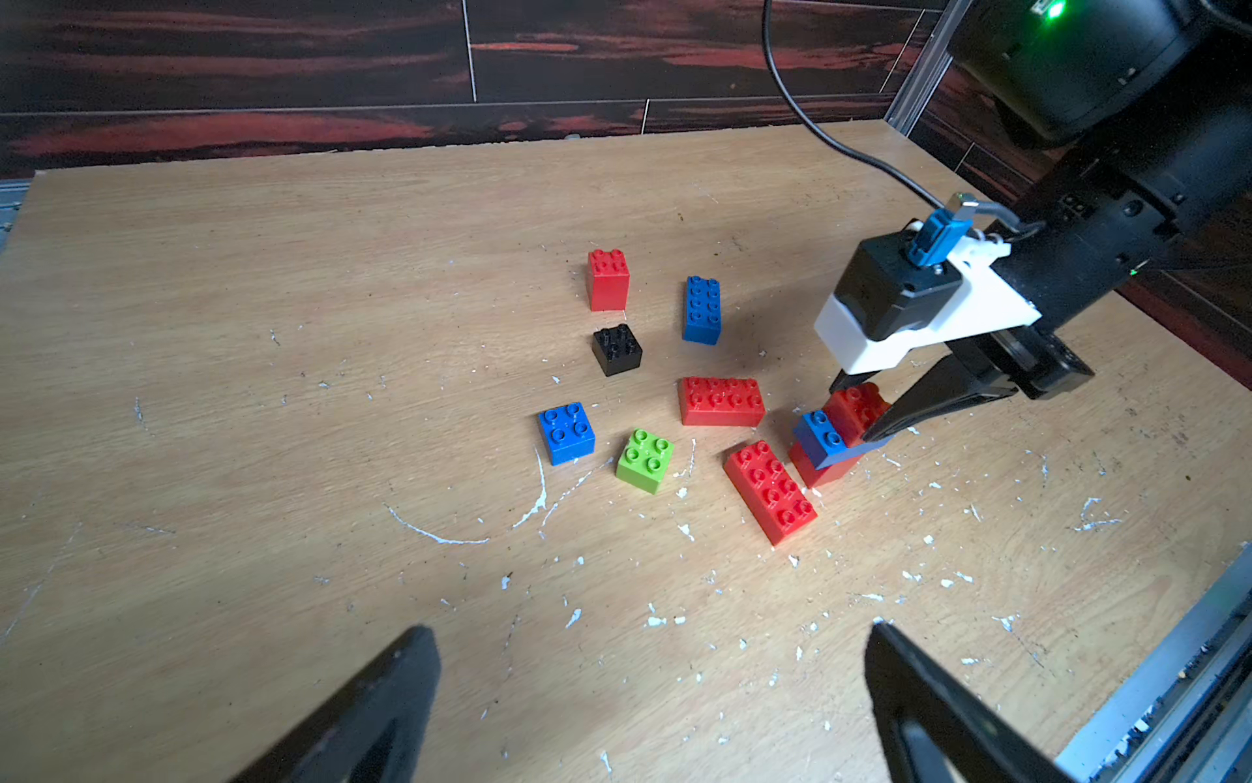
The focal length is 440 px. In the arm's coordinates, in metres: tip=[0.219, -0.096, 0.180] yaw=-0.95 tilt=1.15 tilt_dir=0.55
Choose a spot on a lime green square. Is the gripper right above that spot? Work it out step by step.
Lime green square: at (645, 458)
Where the gripper would land: (584, 717)
Error right in the image ≈ 0.031 m
Error up in the image ≈ 0.138 m
Image right, in the arm's axes = (cos(yaw), sin(yaw)) = (cos(-0.95), sin(-0.95)) = (0.582, -0.813)
Image up, in the arm's axes = (-sin(yaw), cos(yaw)) = (0.813, 0.582)
Move = error right × image right + error up × image up = 0.031 × (0.582, -0.813) + 0.138 × (0.813, 0.582) = (0.130, 0.055) m
New position = tip + move = (0.219, -0.096) + (0.130, 0.055) = (0.349, -0.041) m
Distance to move = √(0.130² + 0.055²) = 0.141 m
Lined up (within 0.02 m)? 0.141 ≥ 0.02, so no
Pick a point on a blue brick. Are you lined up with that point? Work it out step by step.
Blue brick: at (701, 330)
Where the gripper would land: (584, 717)
Error right in the image ≈ 0.082 m
Error up in the image ≈ 0.265 m
Image right, in the arm's axes = (cos(yaw), sin(yaw)) = (cos(-0.95), sin(-0.95)) = (0.582, -0.813)
Image up, in the arm's axes = (-sin(yaw), cos(yaw)) = (0.813, 0.582)
Move = error right × image right + error up × image up = 0.082 × (0.582, -0.813) + 0.265 × (0.813, 0.582) = (0.263, 0.088) m
New position = tip + move = (0.219, -0.096) + (0.263, 0.088) = (0.482, -0.008) m
Distance to move = √(0.263² + 0.088²) = 0.277 m
Lined up (within 0.02 m)? 0.277 ≥ 0.02, so no
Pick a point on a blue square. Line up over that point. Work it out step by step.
Blue square: at (563, 422)
Where the gripper would land: (584, 717)
Error right in the image ≈ -0.028 m
Error up in the image ≈ 0.158 m
Image right, in the arm's axes = (cos(yaw), sin(yaw)) = (cos(-0.95), sin(-0.95)) = (0.582, -0.813)
Image up, in the arm's axes = (-sin(yaw), cos(yaw)) = (0.813, 0.582)
Move = error right × image right + error up × image up = -0.028 × (0.582, -0.813) + 0.158 × (0.813, 0.582) = (0.112, 0.115) m
New position = tip + move = (0.219, -0.096) + (0.112, 0.115) = (0.331, 0.019) m
Distance to move = √(0.112² + 0.115²) = 0.161 m
Lined up to begin with (within 0.02 m)? 0.161 ≥ 0.02, so no
